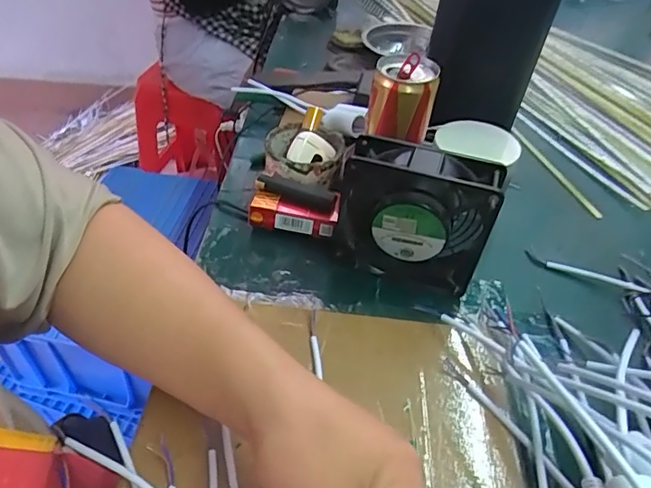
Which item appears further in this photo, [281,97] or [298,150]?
[281,97]

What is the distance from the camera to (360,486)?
0.775 feet

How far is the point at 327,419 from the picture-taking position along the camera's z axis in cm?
24.7

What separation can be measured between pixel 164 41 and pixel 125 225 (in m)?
0.94

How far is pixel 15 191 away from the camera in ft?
0.92

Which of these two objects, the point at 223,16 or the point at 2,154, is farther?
the point at 223,16

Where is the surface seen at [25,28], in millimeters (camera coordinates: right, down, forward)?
(-847, -610, 1364)

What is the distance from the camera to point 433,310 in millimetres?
428

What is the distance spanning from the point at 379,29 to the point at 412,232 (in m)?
0.49

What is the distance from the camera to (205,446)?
1.095 feet

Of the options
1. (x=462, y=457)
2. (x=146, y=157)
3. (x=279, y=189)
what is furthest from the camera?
(x=146, y=157)

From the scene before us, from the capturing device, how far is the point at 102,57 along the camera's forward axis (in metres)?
1.33

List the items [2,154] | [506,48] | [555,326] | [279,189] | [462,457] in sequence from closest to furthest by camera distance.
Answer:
[2,154], [462,457], [555,326], [279,189], [506,48]

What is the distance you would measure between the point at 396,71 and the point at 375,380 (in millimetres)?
261

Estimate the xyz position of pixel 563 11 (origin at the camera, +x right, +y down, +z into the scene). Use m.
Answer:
(0.494, -0.485, 1.098)

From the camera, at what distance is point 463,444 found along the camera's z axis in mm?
356

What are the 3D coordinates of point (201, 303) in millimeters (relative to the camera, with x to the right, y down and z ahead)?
(-79, 38, 314)

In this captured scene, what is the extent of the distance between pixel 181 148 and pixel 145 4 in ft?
1.85

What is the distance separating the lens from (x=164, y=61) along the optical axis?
1.19 m

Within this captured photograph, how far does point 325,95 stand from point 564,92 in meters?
0.33

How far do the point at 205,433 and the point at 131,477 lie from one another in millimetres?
53

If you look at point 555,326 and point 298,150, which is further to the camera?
point 298,150

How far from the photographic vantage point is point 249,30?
1.10 metres
